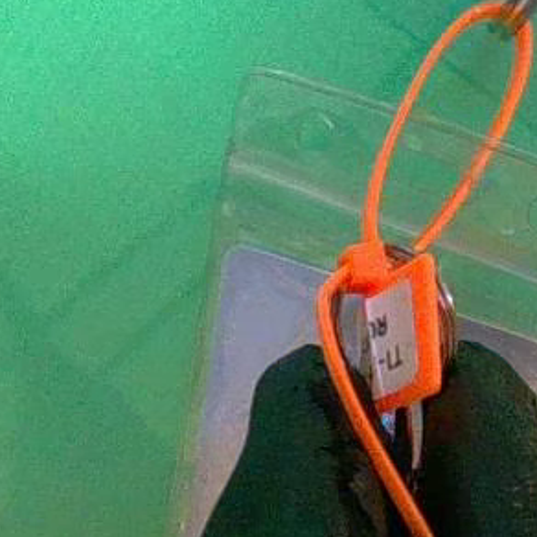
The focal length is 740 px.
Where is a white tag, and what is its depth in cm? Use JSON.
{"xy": [387, 311], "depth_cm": 8.6}
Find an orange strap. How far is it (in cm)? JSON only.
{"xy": [363, 271], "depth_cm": 9.1}
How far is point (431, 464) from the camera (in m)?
0.074
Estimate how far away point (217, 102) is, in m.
0.125
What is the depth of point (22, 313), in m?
0.137
